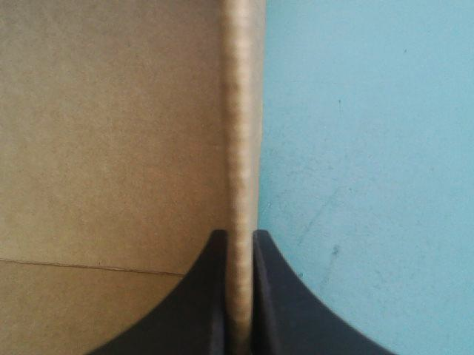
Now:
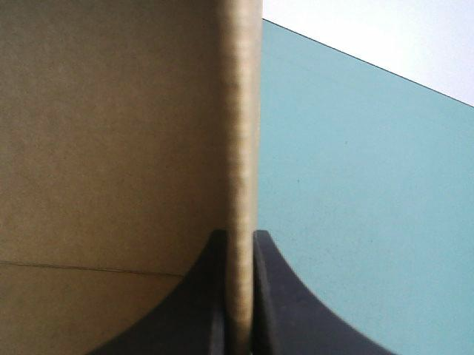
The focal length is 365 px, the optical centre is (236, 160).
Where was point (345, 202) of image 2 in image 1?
[398, 123]
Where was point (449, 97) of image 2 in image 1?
out of view
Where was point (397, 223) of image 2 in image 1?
[469, 147]
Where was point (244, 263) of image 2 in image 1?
moved
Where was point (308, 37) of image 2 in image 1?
out of view
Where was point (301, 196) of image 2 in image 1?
[340, 119]
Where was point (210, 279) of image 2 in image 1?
on the gripper
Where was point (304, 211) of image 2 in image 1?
[344, 136]
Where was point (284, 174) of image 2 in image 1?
[320, 95]
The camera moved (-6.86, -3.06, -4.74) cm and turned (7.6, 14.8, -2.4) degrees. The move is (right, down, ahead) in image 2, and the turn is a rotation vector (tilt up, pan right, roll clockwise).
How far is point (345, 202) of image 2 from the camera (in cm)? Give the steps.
Match in image 1: (398, 123)
Lens distortion: small
Corrected for the turn = (398, 123) rotated by (-7.6, -14.8, 2.4) degrees = (295, 177)
Shift in x = 295 - 345 = -50 px
Pixels from centre = 295 - 236 = 59 px
Depth = (focal length × move right - pixels from centre × move ahead) / shift = (365 × (-6.86) - 59 × (-4.74)) / (-50) = (-2503.9 - (-279.66)) / (-50) = -2224.24 / (-50) = 44.5 cm
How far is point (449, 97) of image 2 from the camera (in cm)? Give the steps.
Match in image 1: out of view, so can't triangulate
Estimated depth ≈ 53.4 cm
